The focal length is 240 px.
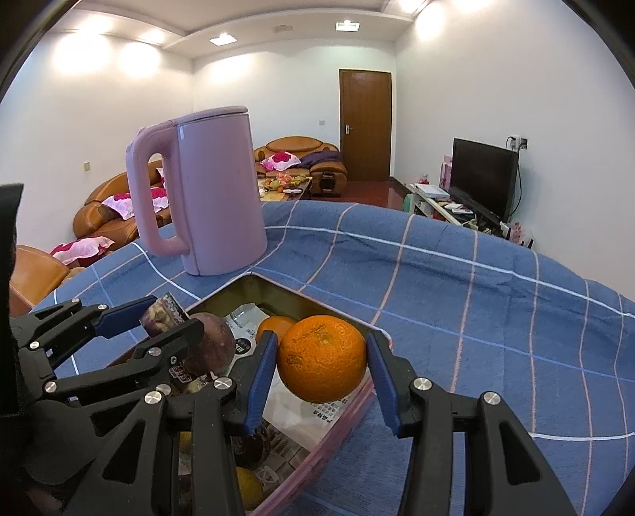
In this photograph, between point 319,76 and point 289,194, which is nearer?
point 289,194

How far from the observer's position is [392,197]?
3.21 meters

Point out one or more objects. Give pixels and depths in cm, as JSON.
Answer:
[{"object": "brownish fruit", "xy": [212, 345], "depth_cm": 15.2}, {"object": "large orange", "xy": [321, 363], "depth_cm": 10.1}]

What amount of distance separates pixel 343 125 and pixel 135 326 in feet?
13.72

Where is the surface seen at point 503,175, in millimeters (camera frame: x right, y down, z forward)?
(1073, -574, 1039)

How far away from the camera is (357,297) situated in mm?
259

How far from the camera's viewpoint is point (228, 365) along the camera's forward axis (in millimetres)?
160

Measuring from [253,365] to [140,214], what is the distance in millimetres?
228

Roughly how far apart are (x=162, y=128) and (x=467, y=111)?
2242 millimetres

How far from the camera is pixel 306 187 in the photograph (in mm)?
1987

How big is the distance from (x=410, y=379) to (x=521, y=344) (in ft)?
0.67

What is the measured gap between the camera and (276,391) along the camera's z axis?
0.17m

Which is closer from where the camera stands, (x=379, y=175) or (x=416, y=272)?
(x=416, y=272)

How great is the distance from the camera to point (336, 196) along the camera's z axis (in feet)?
10.13

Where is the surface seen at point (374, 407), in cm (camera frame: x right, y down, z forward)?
(3.9, 9.7, 15.4)

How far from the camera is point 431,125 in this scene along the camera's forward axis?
2185 millimetres

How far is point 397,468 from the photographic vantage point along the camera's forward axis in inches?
4.42
